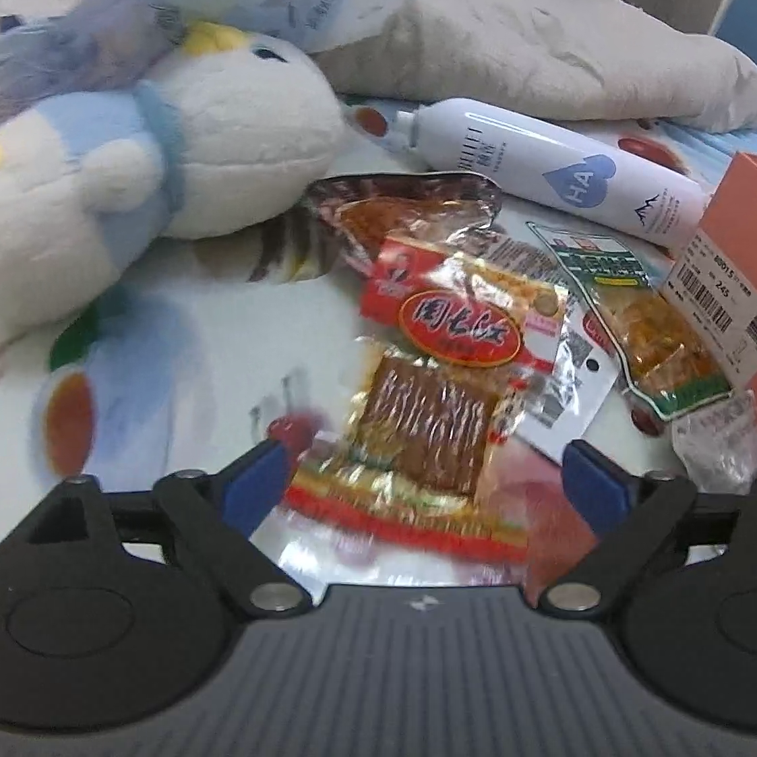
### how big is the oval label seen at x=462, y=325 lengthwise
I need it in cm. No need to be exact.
6

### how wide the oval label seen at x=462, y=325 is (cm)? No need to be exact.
3

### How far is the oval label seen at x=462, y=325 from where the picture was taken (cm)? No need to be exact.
23

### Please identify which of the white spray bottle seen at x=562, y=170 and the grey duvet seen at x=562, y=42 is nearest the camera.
white spray bottle

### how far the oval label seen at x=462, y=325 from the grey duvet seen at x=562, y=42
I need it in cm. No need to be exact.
43

